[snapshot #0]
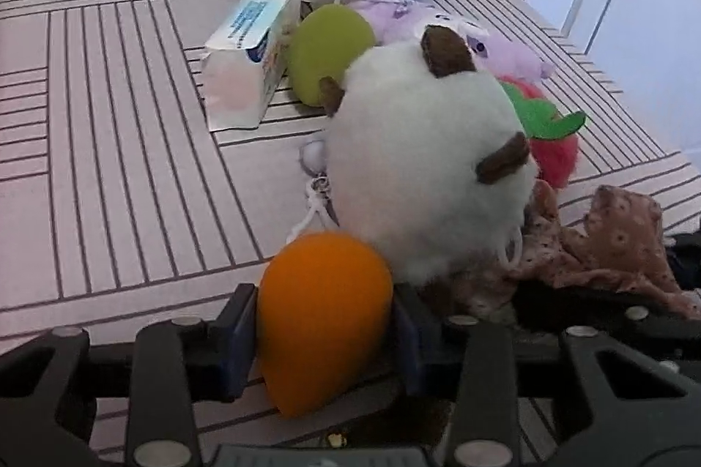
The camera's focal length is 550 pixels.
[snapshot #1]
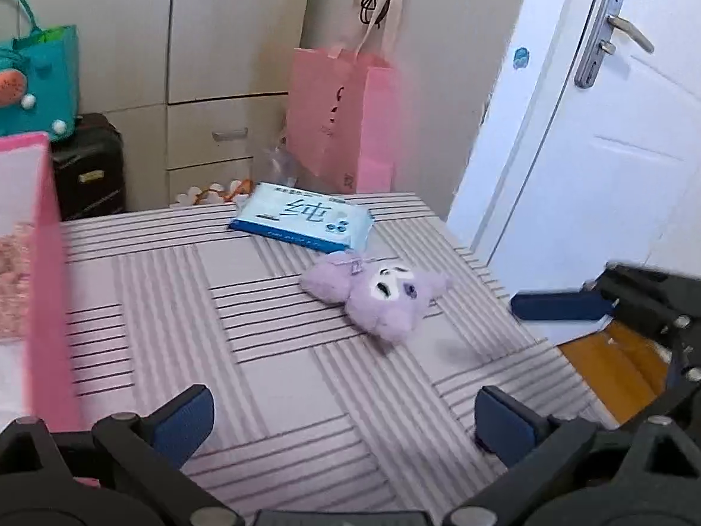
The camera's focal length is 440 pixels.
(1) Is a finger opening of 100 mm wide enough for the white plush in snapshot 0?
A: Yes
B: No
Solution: A
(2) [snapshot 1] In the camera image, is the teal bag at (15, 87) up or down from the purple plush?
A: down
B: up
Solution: B
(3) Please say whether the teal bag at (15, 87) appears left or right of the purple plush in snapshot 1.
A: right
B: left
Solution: B
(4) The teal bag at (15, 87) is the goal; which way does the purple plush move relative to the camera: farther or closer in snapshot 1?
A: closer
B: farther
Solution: B
